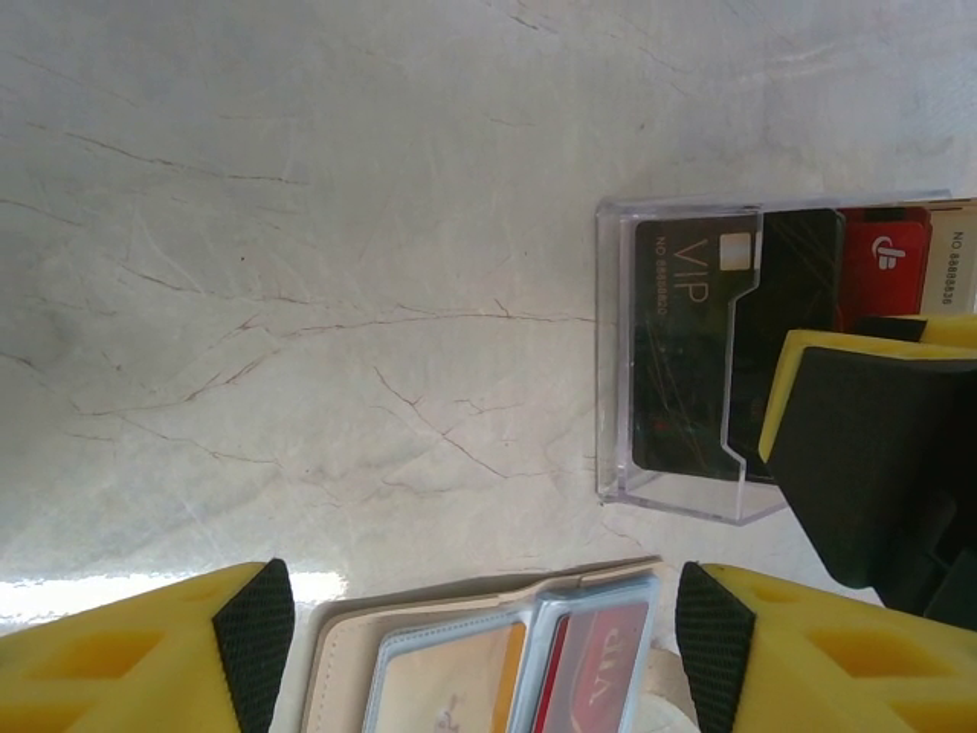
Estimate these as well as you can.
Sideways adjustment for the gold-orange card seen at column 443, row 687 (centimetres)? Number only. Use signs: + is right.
-1.1
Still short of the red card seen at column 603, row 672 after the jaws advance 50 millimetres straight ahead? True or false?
True
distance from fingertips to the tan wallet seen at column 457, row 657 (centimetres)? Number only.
10.0
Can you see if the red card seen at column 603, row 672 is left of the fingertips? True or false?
False
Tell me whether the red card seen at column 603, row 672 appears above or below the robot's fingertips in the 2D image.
Below
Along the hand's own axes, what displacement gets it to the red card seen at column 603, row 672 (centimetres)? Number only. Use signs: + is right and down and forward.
4.6, 13.0, 8.4
